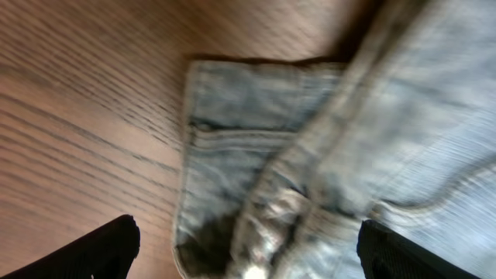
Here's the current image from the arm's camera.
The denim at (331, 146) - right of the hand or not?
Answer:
Yes.
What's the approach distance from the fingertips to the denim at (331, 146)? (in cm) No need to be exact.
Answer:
4 cm.
